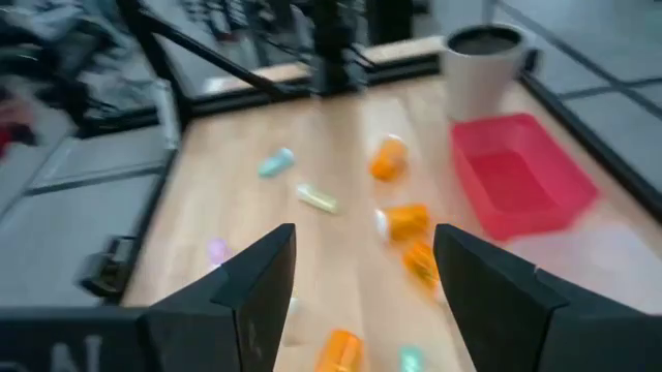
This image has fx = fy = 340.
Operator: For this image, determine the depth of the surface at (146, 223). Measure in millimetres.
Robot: Looks like 561 mm.
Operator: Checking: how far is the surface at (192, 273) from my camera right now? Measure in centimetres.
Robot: Looks like 48.0 cm.
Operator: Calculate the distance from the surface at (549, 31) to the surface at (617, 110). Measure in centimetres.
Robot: That's roughly 109.5 cm.
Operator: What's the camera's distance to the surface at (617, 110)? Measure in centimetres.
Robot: I'd say 197.1 cm.
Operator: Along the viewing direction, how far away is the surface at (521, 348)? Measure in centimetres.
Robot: It's roughly 6.3 cm from the lens.
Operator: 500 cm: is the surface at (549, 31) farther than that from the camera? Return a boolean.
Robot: false
